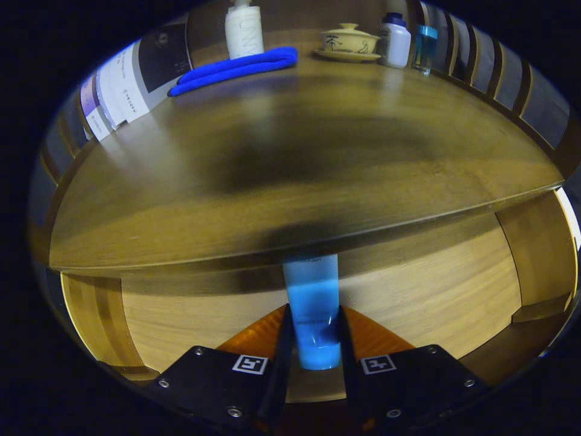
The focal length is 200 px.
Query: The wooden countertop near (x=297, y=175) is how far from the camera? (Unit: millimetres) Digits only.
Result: 184
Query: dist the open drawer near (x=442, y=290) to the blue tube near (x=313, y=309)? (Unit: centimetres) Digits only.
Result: 12.4
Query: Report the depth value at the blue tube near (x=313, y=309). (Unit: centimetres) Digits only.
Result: 11.3
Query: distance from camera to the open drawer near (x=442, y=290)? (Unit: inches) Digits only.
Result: 5.0
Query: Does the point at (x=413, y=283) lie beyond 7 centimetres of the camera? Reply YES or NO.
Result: YES
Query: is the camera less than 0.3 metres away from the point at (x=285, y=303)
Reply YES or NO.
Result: YES
